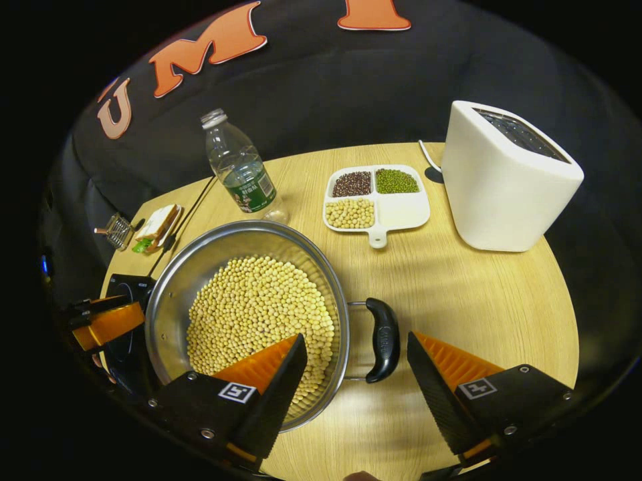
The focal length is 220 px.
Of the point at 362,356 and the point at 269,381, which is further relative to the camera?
the point at 362,356

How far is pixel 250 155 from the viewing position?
23.8 cm

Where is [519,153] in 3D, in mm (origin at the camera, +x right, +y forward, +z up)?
(167, 110, 90)

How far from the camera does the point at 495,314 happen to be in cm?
16.3

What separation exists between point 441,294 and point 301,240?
0.548 feet

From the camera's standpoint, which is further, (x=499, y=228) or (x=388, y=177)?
(x=388, y=177)

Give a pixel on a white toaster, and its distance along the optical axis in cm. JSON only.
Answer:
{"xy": [506, 180], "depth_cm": 13.3}

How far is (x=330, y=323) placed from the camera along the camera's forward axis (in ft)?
0.70

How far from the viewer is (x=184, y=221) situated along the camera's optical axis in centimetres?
44.6

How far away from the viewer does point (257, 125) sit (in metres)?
0.47

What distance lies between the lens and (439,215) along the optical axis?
0.903 feet

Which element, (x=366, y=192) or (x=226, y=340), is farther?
(x=366, y=192)

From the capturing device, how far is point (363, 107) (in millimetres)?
389

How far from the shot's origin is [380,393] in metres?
0.15

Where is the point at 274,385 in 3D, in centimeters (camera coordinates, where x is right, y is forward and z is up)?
(-2.6, 8.0, -7.8)

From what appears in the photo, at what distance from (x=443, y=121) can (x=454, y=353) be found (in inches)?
20.64

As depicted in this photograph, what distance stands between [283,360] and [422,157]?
46.0cm

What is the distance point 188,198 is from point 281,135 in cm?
32.9

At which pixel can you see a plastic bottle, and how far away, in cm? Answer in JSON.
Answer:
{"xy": [239, 170], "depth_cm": 23.8}
